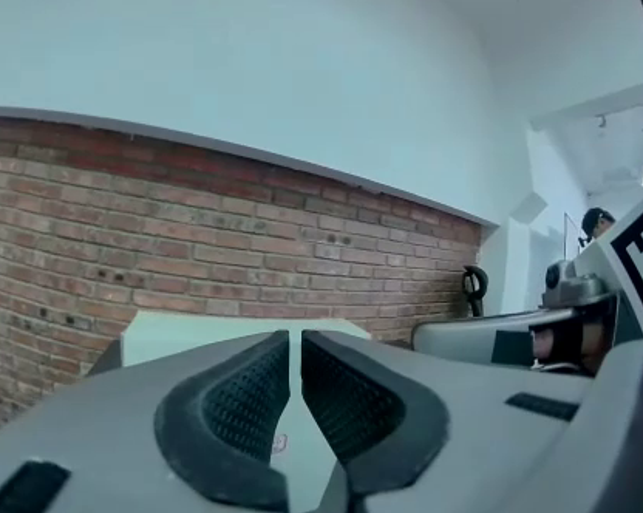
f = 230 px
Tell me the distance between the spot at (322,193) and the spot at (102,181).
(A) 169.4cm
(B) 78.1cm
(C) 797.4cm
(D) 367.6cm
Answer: B
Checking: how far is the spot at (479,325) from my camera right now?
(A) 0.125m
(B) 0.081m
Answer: A
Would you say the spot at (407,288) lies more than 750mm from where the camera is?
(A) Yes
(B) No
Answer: A
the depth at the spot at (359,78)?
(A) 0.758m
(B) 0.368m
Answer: A
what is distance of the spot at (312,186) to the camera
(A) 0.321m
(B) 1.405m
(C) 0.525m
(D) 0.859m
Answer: D
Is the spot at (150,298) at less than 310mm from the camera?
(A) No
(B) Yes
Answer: A
